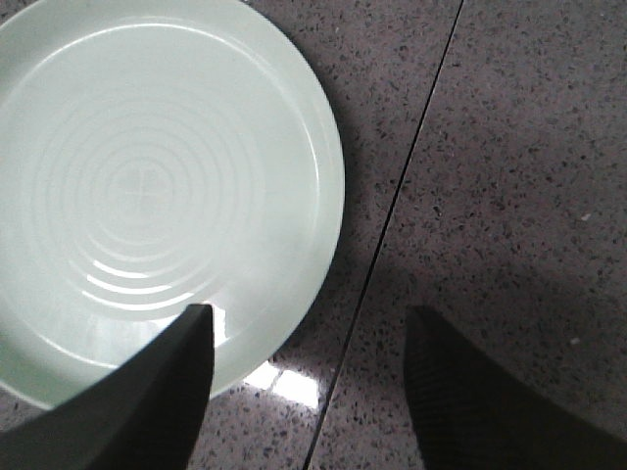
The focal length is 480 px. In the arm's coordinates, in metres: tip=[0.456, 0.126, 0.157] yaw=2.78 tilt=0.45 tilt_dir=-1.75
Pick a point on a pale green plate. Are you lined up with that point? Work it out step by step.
Pale green plate: at (148, 196)
Where the gripper would land: (326, 300)
Gap right in the picture ≈ -0.084 m
Gap up in the picture ≈ 0.047 m
Picture right, in the arm's axes = (cos(yaw), sin(yaw)) = (cos(2.78), sin(2.78)) = (-0.935, 0.354)
Picture up, in the arm's axes = (-sin(yaw), cos(yaw)) = (-0.354, -0.935)
Move = gap right × picture right + gap up × picture up = -0.084 × (-0.935, 0.354) + 0.047 × (-0.354, -0.935) = (0.062, -0.074) m
Target = tip + move = (0.456, 0.126) + (0.062, -0.074) = (0.518, 0.052) m
Length of the move = √(0.062² + (-0.074)²) = 0.097 m
Lined up (within 0.02 m)? 0.097 ≥ 0.02, so no
